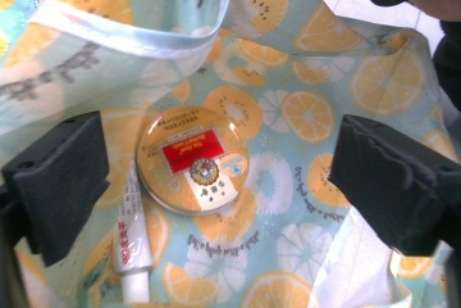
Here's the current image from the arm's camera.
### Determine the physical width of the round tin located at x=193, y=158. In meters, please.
0.067

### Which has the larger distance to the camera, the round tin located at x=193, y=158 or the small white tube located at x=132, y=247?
round tin

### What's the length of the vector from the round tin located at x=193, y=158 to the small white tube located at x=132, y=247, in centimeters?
6.2

